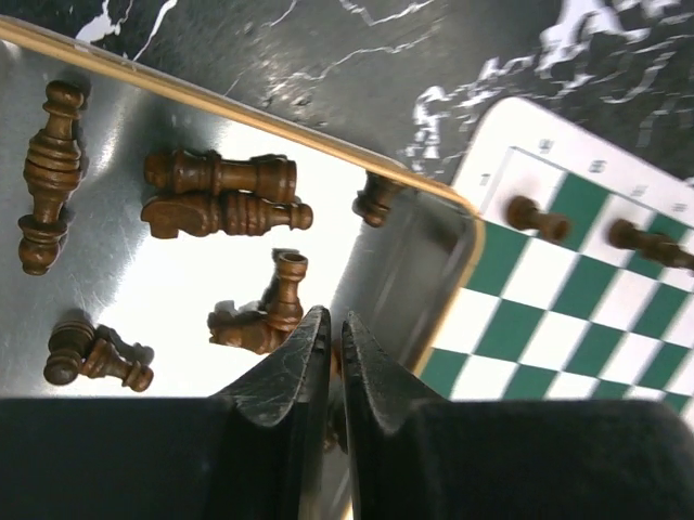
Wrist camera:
In the direction the gripper is pointing, how far off is the dark brown pawn @ x=53, y=156, in cm? Tell me briefly.
4.2 cm.
how far ahead along the gripper direction is the board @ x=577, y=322
[cm] Tell me briefly.
Roughly 7.2 cm.
The board, relative to the gripper: left side or right side? Tell me briefly.
It's right for the board.
Gripper needs to go left or right to reach the dark brown pawn @ x=53, y=156? Tell me briefly.
Looks like left.
